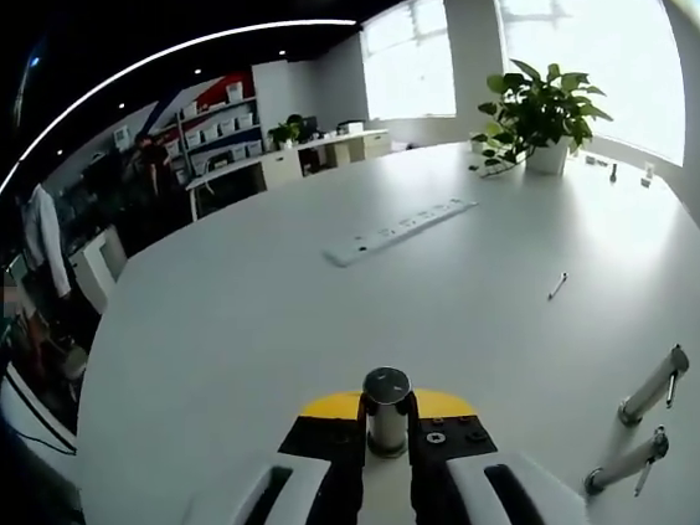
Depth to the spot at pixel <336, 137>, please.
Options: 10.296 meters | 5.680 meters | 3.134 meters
3.134 meters
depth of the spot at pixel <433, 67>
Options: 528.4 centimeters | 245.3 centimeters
245.3 centimeters
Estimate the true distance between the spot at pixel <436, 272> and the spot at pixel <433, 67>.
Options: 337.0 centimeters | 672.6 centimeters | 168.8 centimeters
337.0 centimeters
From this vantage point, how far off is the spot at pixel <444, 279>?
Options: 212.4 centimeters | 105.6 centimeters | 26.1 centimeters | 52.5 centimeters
26.1 centimeters
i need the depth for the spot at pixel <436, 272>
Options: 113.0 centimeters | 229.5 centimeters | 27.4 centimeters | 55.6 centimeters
27.4 centimeters
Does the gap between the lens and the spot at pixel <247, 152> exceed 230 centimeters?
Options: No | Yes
Yes
